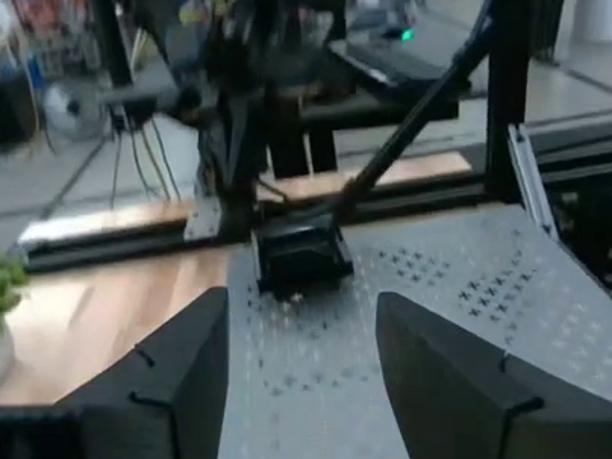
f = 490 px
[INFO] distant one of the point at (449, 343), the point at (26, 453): the point at (449, 343)
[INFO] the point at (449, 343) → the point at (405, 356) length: 1.2 cm
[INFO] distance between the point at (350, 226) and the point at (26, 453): 65.6 cm
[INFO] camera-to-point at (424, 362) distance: 8.3 cm
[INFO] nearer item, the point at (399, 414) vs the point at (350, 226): the point at (399, 414)
